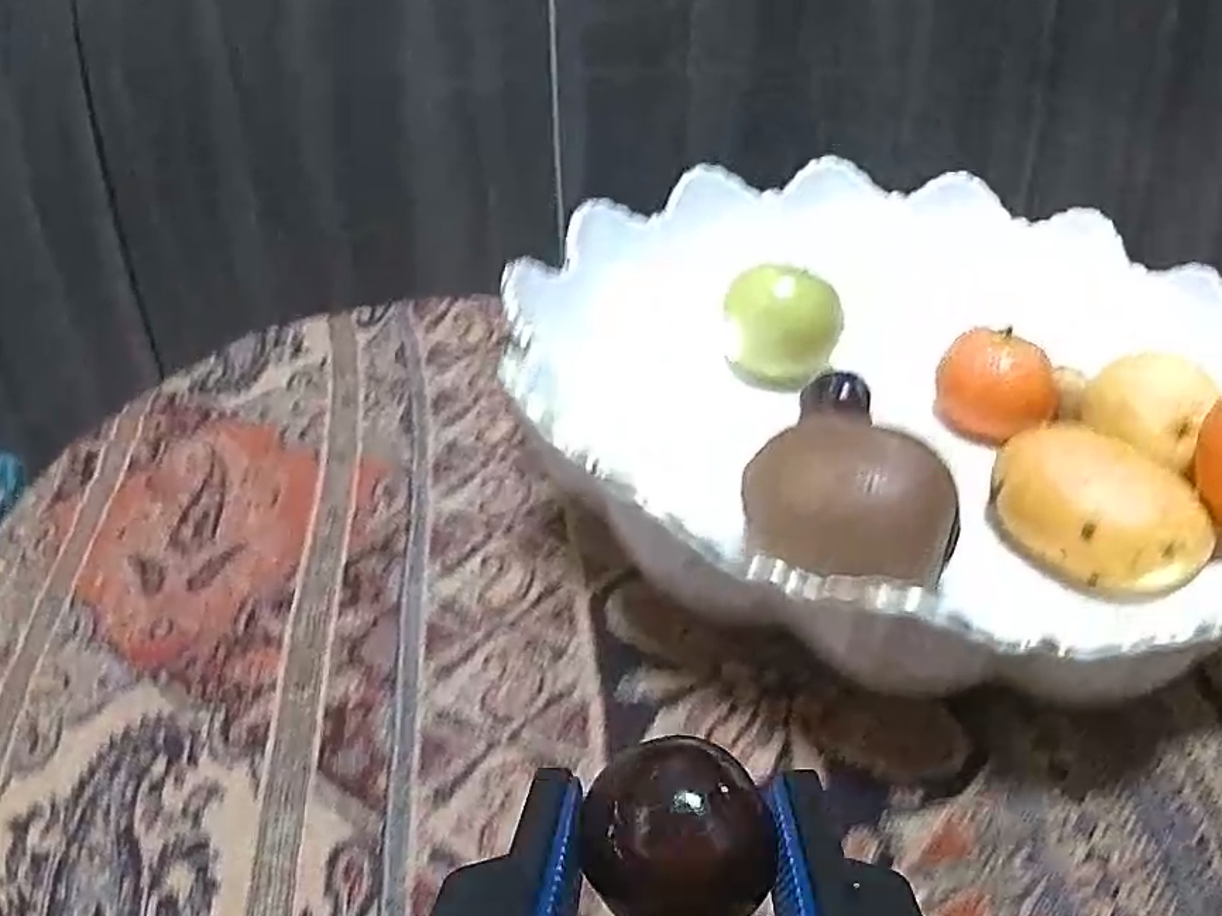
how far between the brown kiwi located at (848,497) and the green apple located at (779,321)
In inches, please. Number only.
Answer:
4.7
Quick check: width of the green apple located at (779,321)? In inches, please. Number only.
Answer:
1.6
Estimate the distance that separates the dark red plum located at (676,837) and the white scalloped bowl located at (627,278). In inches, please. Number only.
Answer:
10.2
